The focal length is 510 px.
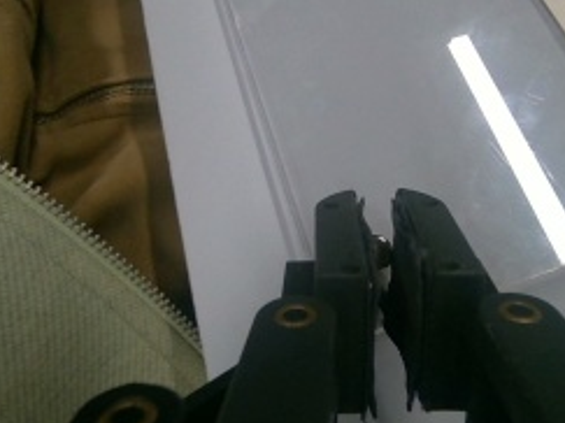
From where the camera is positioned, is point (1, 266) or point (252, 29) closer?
point (1, 266)

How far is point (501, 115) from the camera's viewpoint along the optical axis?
0.132m

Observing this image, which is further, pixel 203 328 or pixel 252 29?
pixel 252 29

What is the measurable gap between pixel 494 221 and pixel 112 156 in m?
0.128

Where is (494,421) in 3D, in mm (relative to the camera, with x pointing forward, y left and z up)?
(65, -28, -28)

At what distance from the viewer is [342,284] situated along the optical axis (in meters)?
0.076

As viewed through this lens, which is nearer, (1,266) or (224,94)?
(1,266)

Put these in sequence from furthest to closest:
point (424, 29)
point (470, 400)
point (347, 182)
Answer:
point (424, 29) → point (347, 182) → point (470, 400)

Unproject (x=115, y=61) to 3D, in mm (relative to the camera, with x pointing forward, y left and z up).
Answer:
(204, 65, 59)

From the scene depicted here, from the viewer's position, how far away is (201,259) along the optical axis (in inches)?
5.06

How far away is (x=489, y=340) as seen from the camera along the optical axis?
63 mm

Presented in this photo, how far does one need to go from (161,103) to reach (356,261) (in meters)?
0.093

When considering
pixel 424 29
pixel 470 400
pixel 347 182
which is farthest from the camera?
pixel 424 29

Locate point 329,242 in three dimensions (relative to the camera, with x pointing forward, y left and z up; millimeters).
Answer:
(84, -8, -5)

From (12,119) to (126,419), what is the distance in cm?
12.5

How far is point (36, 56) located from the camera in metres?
0.207

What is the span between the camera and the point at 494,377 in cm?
6.1

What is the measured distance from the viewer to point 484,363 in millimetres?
65

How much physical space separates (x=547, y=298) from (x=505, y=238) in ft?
0.056

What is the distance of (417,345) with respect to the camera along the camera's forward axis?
7.8 centimetres

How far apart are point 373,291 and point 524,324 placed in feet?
0.075

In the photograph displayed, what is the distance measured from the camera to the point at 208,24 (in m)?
0.158
